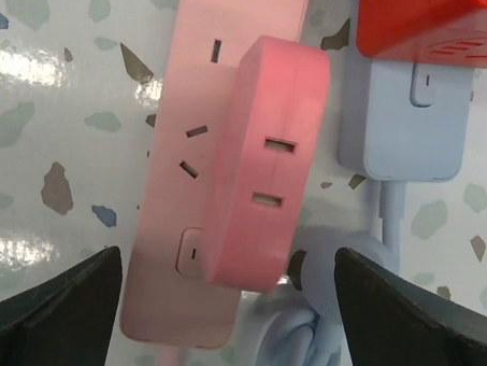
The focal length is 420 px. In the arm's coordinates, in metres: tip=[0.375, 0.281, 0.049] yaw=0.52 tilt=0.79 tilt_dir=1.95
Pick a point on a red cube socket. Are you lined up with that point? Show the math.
Red cube socket: at (467, 4)
Spot straight below the gripper: (227, 258)
Gap right in the picture ~ 0.050 m
Gap up in the picture ~ 0.072 m
Picture right, in the arm's axes = (cos(yaw), sin(yaw)) = (cos(0.52), sin(0.52)) = (0.868, 0.497)
Picture up, in the arm's axes = (-sin(yaw), cos(yaw)) = (-0.497, 0.868)
Move = gap right * picture right + gap up * picture up = 0.050 * (0.868, 0.497) + 0.072 * (-0.497, 0.868) = (0.008, 0.087) m
Goal = tip + move = (0.375, 0.281) + (0.008, 0.087) = (0.383, 0.368) m
Distance to move = sqrt(0.008**2 + 0.087**2) = 0.087 m
Lined up (within 0.02 m)? 0.087 >= 0.02, so no
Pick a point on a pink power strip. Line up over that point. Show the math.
Pink power strip: at (269, 139)
Spot straight below the gripper: (227, 258)
Gap right in the picture ~ 0.003 m
Gap up in the picture ~ 0.039 m
Picture right, in the arm's axes = (cos(yaw), sin(yaw)) = (cos(0.52), sin(0.52)) = (0.868, 0.497)
Picture up, in the arm's axes = (-sin(yaw), cos(yaw)) = (-0.497, 0.868)
Move = gap right * picture right + gap up * picture up = 0.003 * (0.868, 0.497) + 0.039 * (-0.497, 0.868) = (-0.017, 0.035) m
Goal = tip + move = (0.375, 0.281) + (-0.017, 0.035) = (0.358, 0.316) m
Distance to move = sqrt((-0.017)**2 + 0.035**2) = 0.039 m
Already lined up (within 0.02 m)? 0.039 >= 0.02, so no
